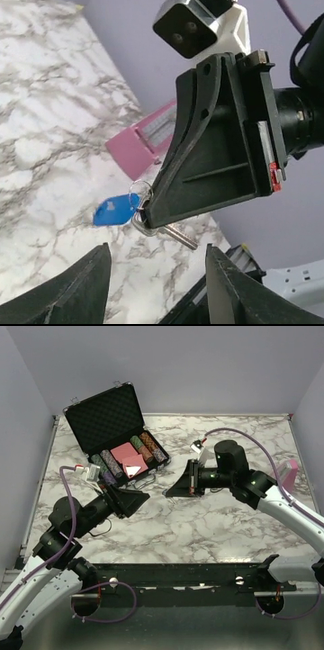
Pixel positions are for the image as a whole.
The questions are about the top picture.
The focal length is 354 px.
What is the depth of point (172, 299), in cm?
61.3
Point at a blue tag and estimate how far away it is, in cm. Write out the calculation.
Pixel: (112, 208)
Edge pixels: (93, 216), (138, 205)
Size in the image = √((138 − 93)² + (216 − 205)²) = 46 px
Actual size ≈ 2.7 cm
Depth = focal length × actual size ÷ size in the image = 354 × 2.7 ÷ 46 = 20.8 cm
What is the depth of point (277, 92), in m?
0.265
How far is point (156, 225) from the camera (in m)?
0.212
